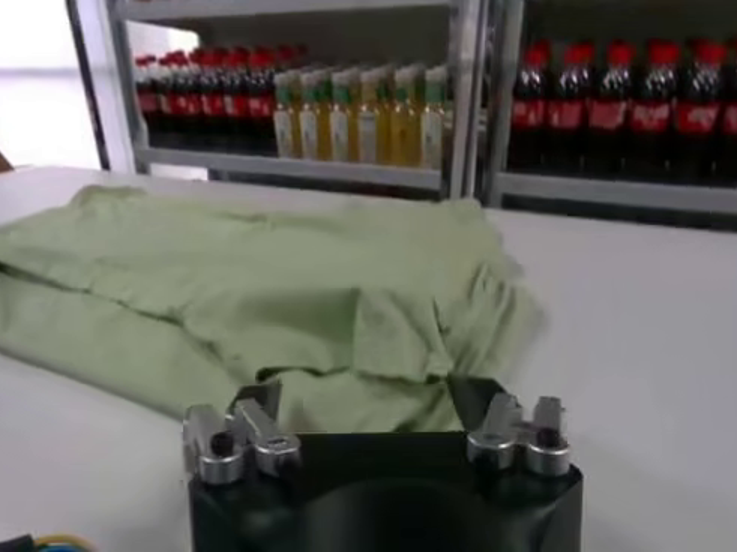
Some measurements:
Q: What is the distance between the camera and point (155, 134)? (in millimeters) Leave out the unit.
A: 1356
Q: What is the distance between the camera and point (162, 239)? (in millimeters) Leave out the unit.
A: 518
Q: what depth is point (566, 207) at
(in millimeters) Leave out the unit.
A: 1149
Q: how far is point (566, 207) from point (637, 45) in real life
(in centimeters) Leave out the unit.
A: 39
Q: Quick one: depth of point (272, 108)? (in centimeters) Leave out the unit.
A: 119
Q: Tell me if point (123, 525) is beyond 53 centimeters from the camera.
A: Nope
